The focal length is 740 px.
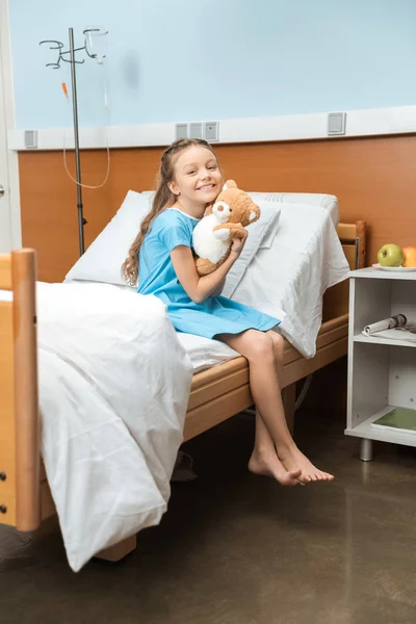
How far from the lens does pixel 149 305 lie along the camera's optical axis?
1.39 metres

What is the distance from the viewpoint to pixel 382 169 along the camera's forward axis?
98.0 inches

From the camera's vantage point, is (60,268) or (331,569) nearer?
(331,569)

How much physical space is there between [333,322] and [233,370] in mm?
692

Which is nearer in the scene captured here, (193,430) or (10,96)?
(193,430)

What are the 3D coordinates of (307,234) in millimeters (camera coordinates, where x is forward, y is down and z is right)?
(2324, -244, 313)

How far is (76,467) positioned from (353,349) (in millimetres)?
1239

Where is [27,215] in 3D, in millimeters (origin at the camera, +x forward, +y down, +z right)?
(3367, -439, -823)

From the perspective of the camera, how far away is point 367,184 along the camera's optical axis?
8.32 ft

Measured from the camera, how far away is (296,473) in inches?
69.7

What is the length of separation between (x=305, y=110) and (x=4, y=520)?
73.1 inches

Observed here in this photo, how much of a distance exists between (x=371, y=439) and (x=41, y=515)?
125 centimetres

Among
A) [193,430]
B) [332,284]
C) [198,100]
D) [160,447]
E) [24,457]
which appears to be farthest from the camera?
[198,100]

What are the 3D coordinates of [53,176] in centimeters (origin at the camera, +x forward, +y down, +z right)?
(327, -60, -68)

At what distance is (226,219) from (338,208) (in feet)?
2.59

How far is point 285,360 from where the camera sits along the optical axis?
6.76 ft

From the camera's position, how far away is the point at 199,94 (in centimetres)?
283

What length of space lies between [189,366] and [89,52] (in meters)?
1.87

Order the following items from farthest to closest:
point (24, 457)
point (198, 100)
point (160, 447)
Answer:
point (198, 100)
point (160, 447)
point (24, 457)

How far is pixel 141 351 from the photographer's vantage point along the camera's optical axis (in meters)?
1.35

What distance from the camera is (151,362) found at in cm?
136

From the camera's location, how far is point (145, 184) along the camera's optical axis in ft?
9.97

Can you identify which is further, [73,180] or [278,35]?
[73,180]
